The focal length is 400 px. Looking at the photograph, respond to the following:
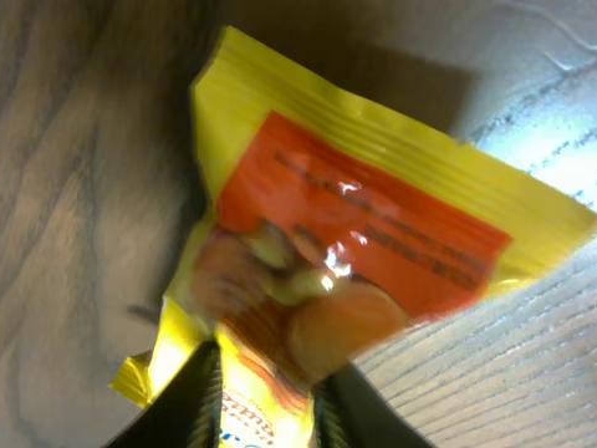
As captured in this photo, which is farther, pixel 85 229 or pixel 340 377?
pixel 85 229

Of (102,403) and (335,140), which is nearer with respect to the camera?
(335,140)

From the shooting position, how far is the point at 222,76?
3.10 inches

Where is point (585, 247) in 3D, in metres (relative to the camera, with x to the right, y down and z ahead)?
(0.063, 0.005, 0.094)

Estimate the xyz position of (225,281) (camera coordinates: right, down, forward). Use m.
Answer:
(-0.016, 0.012, 0.086)

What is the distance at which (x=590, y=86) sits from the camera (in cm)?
7.6

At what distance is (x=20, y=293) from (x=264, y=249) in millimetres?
109

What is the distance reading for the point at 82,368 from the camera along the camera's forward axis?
6.26 inches

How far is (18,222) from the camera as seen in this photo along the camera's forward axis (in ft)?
0.38

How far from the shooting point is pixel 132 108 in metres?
0.09

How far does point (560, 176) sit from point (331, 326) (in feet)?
0.18

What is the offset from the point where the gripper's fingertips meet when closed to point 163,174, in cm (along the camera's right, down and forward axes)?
(-2.5, -4.7, 0.5)

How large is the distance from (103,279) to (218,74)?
8.1cm

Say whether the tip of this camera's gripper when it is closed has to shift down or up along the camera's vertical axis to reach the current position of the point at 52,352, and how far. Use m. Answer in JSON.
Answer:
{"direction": "down", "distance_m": 0.018}

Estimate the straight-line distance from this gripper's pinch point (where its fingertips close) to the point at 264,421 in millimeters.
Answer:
13

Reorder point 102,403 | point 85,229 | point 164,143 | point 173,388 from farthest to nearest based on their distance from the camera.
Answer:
point 102,403 > point 85,229 > point 164,143 > point 173,388

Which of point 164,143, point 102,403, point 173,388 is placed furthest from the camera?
point 102,403

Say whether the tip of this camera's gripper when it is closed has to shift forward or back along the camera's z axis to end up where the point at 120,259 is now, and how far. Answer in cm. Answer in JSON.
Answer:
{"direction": "forward", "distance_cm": 2.4}

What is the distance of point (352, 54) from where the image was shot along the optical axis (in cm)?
7.8

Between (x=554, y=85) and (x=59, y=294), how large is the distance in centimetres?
15.0

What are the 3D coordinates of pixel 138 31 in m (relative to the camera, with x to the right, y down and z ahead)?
(-0.033, -0.040, 0.080)

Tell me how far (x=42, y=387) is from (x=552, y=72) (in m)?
0.21

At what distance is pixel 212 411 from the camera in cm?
7.5

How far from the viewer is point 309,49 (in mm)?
78

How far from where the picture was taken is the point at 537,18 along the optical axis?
71 mm

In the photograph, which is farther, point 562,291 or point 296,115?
point 562,291
